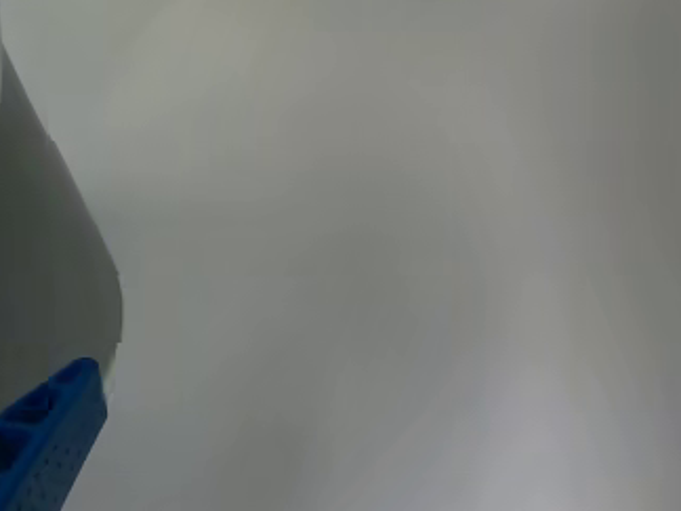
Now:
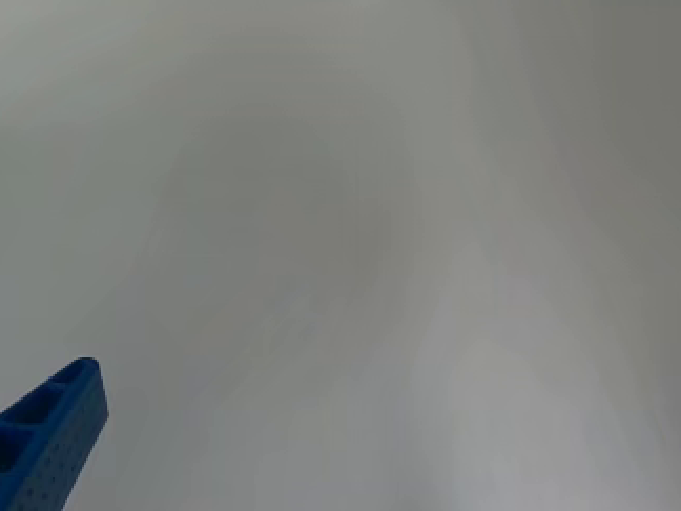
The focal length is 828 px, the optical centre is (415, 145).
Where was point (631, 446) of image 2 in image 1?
out of view
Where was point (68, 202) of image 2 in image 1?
[210, 282]
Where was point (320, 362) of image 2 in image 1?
[419, 457]
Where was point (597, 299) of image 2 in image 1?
[655, 434]
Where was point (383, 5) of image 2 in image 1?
[495, 141]
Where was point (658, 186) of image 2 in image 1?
out of view
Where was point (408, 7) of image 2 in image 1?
[516, 147]
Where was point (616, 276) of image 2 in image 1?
[672, 415]
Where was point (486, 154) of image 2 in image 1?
[572, 291]
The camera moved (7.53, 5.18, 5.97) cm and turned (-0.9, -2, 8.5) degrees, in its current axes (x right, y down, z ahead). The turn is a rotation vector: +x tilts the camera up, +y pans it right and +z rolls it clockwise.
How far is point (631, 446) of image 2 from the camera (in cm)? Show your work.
Same point in image 1: out of view, so can't triangulate
Estimated depth ≈ 31.8 cm
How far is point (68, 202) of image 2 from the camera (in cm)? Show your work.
Same point in image 1: (210, 282)
Lens distortion: small
Without the rotation = (210, 282) rotated by (0.9, 2, -8.5) degrees = (262, 294)
Disparity in x = 262 - 68 = 194 px
Pixels from centre = 262 - 415 = -153 px
Depth = (focal length · move right - pixels from centre · move ahead) / disparity = (828 · 7.53 - (-153) · 5.97) / 194 = (6234.84 - (-913.41)) / 194 = 7148.25 / 194 = 36.8 cm
